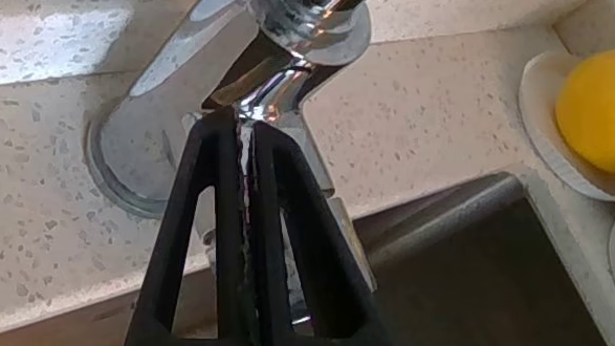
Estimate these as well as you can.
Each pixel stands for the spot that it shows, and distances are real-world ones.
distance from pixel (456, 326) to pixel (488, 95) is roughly 16.3cm
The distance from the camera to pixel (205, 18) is 22.6cm.
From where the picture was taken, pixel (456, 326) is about 50.8cm away.
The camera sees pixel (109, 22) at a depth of 24.5cm.
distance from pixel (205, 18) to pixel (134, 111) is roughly 4.9cm
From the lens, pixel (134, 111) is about 25.1cm away.
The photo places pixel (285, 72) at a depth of 21.7cm.
